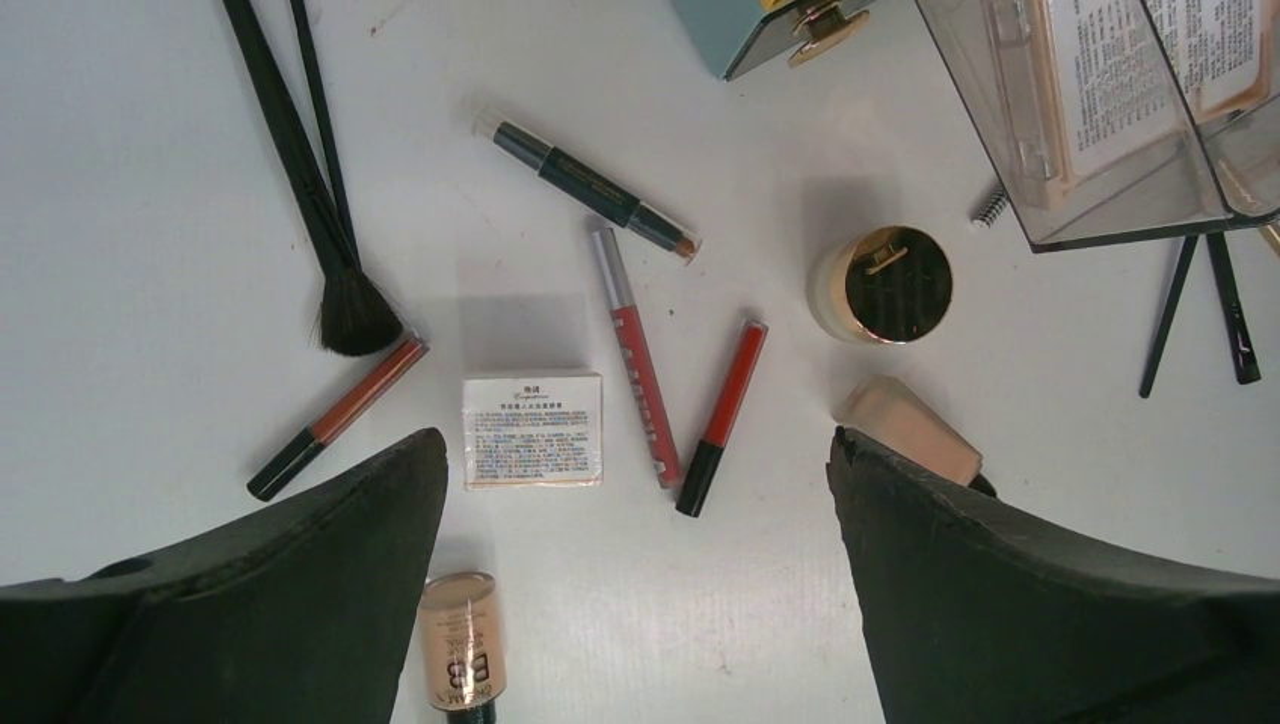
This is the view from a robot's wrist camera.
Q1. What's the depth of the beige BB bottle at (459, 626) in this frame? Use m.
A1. 0.291

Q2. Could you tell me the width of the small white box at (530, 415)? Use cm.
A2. 5.7

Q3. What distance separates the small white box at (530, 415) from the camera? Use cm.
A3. 26.9

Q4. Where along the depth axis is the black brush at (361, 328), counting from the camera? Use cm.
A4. 29.6

